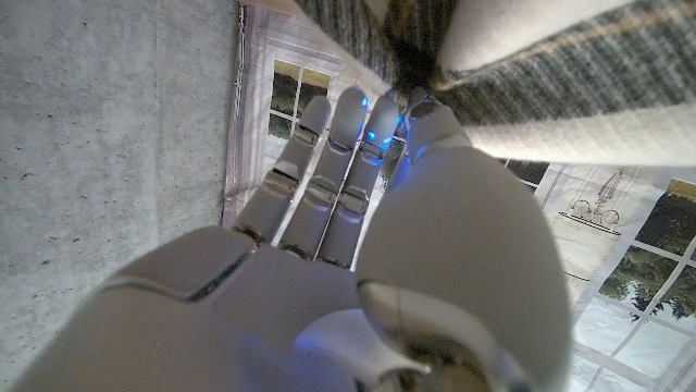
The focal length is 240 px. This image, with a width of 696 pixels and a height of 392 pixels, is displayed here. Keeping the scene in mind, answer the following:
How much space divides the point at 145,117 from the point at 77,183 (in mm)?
185

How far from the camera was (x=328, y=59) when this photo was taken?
60.6 cm

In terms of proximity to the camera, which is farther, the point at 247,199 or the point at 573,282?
the point at 247,199

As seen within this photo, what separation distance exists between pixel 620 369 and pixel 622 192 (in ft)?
1.20

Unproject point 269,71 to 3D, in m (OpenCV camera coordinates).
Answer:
(-0.227, -0.335, 0.660)

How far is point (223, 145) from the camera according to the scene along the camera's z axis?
2.681ft

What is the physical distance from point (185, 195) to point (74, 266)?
0.913 feet

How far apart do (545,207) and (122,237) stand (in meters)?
1.01

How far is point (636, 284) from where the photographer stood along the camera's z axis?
0.49 m

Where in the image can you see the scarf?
[544,98]

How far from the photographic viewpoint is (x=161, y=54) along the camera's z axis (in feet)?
1.83

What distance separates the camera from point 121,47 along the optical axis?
49.0 centimetres

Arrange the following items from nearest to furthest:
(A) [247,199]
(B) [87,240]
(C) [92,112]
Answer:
(C) [92,112] < (B) [87,240] < (A) [247,199]

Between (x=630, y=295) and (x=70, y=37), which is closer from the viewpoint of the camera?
(x=70, y=37)

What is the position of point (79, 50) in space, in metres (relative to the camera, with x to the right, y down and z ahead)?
(-0.495, -0.258, 0.440)

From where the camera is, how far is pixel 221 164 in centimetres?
83.8

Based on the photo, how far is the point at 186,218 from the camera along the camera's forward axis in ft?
2.57

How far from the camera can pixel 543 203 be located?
20.47 inches
